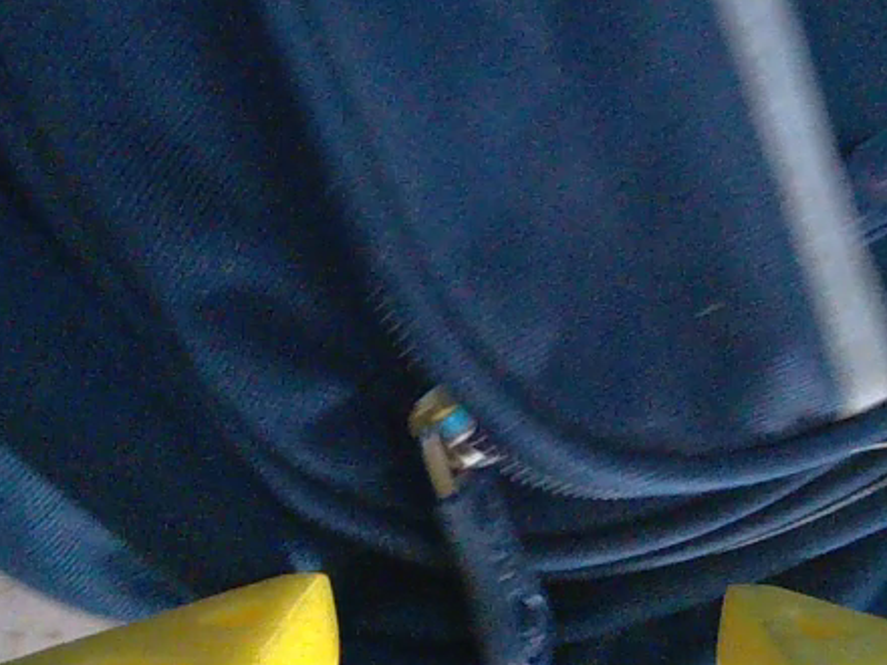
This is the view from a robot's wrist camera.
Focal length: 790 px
* **move to the bag near (267, 146) in tool frame (millimeters; use signs: + is left and down and forward):** (31, -51, 23)
* **the zipper near (509, 607) along-axis offset from the fingertips (millimeters):** 9
